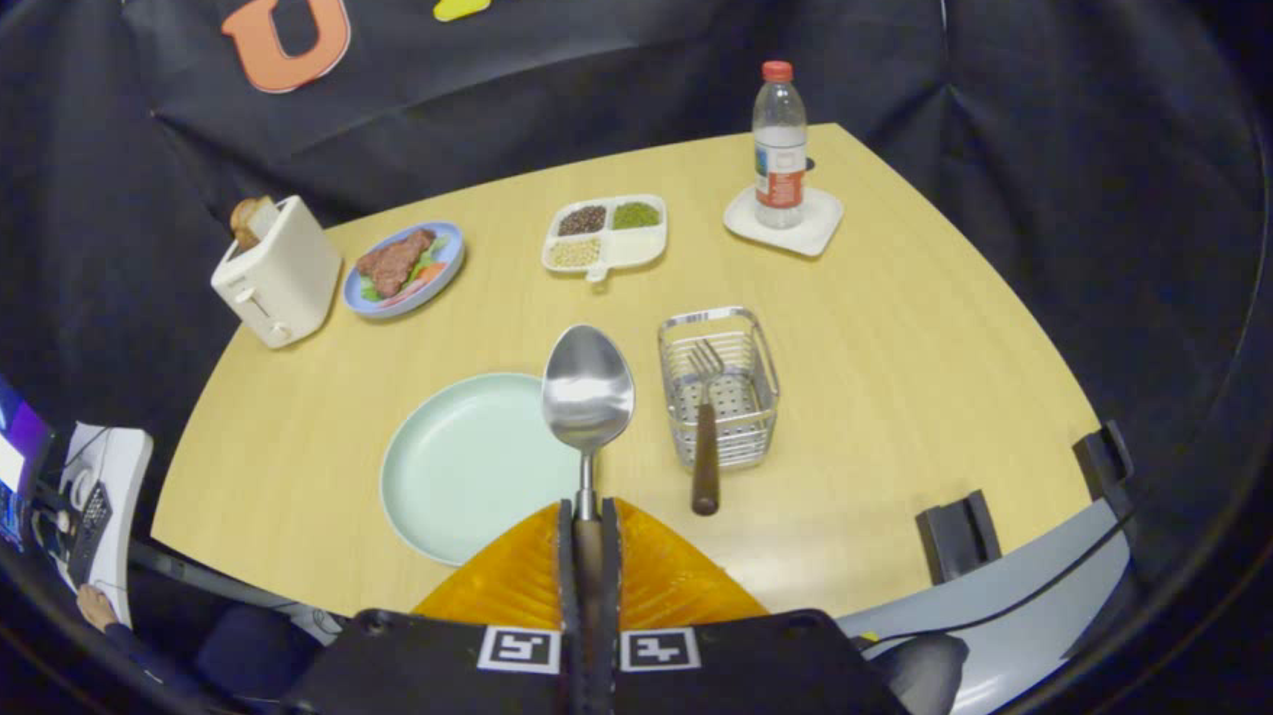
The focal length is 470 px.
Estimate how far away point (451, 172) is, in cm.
90.6
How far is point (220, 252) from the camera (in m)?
0.851
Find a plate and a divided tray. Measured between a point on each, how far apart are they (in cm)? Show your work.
Plate: at (462, 463), depth ~ 37.2 cm
Divided tray: at (604, 235), depth ~ 58.4 cm
Gap across the image ~ 28.7 cm
Depth gap = 58.4 - 37.2 = 21.2 cm
Total distance = sqrt(gap across the image**2 + depth gap**2) = sqrt(28.7**2 + 21.2**2) = 35.7 cm
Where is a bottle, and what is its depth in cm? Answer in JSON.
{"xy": [779, 145], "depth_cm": 45.0}
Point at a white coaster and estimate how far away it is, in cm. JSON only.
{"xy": [810, 233], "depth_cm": 50.8}
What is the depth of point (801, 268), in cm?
47.9
